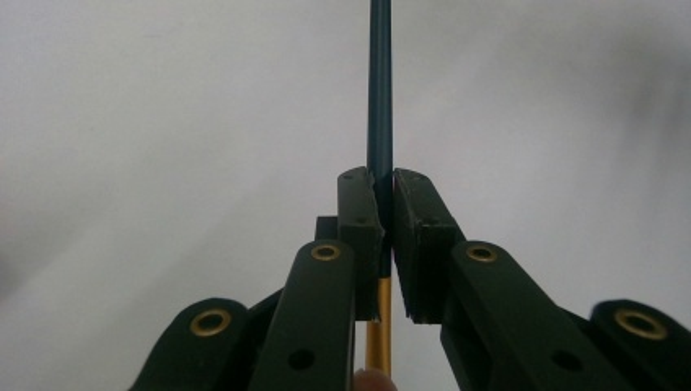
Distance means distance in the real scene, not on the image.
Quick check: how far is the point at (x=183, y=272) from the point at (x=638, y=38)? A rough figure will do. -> Looks like 403 millimeters.
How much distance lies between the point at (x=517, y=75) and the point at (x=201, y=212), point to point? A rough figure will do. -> approx 243 millimeters
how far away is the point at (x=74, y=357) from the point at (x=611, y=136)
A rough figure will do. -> Best guess: 334 millimeters.
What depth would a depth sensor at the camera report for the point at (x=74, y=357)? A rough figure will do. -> Its depth is about 140 millimeters.
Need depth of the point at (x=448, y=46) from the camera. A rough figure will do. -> I'd say 272 millimeters.
